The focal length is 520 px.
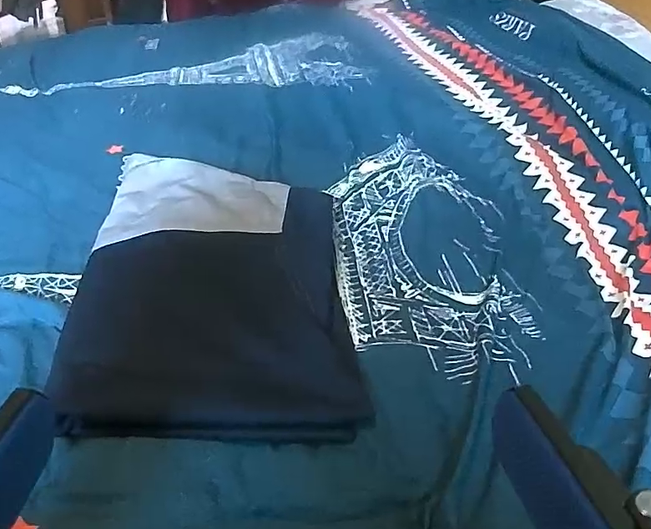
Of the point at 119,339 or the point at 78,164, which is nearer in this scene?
the point at 119,339

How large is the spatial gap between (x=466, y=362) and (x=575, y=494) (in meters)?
0.353

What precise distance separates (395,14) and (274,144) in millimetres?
731

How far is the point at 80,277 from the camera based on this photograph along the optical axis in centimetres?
51.0

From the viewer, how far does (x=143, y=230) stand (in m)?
0.508

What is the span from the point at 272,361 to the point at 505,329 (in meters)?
0.206

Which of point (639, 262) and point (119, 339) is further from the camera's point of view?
point (639, 262)

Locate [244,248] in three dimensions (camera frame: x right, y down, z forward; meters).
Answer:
(-0.079, -0.016, 0.493)

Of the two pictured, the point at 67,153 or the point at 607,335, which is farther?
the point at 67,153

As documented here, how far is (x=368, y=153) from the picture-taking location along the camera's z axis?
66.0 centimetres

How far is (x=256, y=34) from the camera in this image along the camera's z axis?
1.113m

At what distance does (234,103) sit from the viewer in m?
0.806

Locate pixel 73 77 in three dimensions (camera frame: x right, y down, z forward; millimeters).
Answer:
(-532, -405, 943)

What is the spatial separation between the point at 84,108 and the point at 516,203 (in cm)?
73.6

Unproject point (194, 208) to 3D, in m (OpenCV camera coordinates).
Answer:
(-0.140, -0.061, 0.534)

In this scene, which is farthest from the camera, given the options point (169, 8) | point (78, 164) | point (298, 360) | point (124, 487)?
point (169, 8)

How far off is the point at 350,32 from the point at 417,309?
2.795 ft

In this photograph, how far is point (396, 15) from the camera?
1189 mm

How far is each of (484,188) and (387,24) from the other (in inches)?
28.86

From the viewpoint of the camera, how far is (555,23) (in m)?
0.939

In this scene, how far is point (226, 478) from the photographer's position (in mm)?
344

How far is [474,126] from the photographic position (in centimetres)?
69.8

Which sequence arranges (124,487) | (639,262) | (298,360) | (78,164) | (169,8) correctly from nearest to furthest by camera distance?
(124,487) → (298,360) → (639,262) → (78,164) → (169,8)
